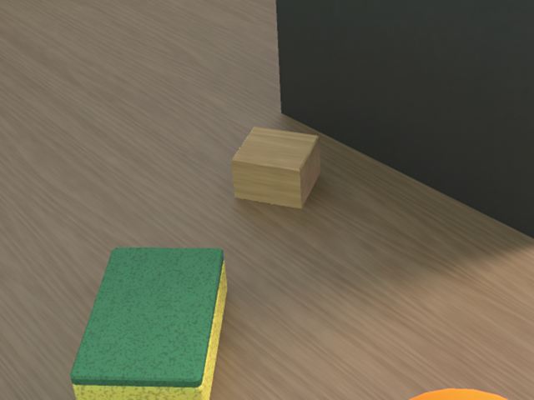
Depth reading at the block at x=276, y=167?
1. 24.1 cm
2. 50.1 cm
2
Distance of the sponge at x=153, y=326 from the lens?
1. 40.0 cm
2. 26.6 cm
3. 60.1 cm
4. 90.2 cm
1
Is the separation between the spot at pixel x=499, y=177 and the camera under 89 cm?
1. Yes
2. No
1
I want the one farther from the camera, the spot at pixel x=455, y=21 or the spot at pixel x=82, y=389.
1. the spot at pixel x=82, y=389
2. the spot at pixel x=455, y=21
2
